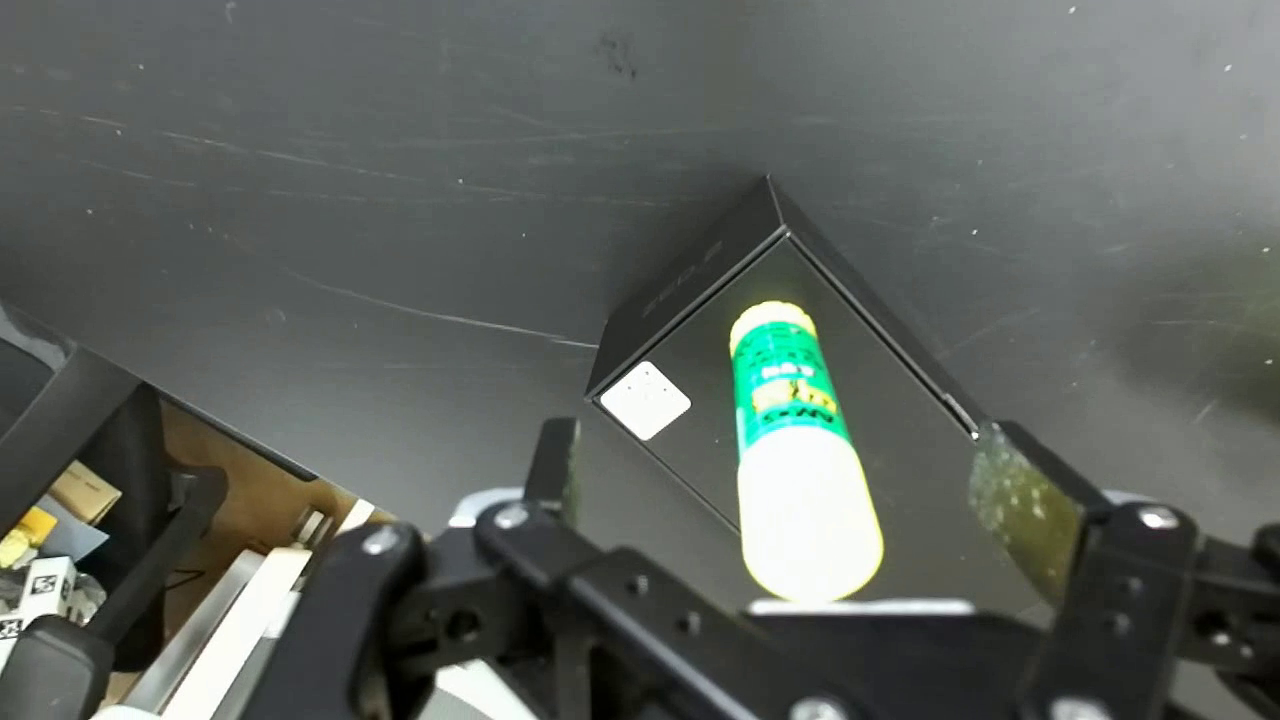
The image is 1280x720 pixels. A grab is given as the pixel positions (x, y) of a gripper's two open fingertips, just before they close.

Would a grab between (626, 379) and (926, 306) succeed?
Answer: No

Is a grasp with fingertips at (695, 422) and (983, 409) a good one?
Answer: No

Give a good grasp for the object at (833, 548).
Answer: [[687, 483], [923, 485]]

